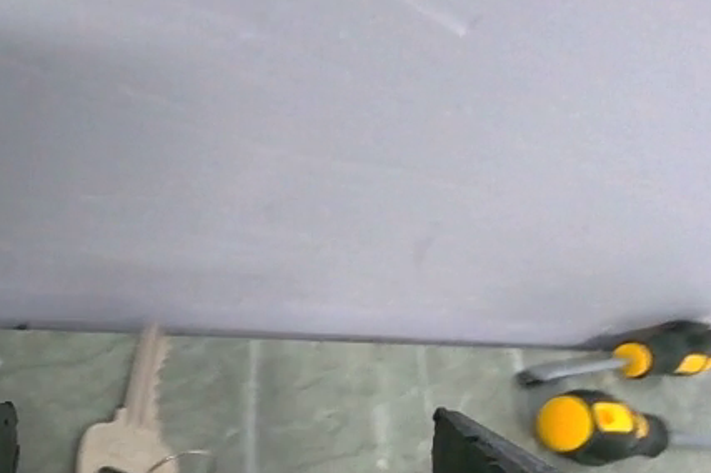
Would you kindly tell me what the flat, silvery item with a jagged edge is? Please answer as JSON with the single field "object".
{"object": "key"}
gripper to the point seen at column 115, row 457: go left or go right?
left
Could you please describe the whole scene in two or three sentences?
A plain, pale grey surface with a few faint marks fills the upper part of the view, above a greenish, tile-like surface with pale lines. A silvery key with a ring lies at the lower left, and two black and yellow screwdrivers lie at the lower right. Dark parts that are probably the gripper's fingers show at the left and bottom edges.
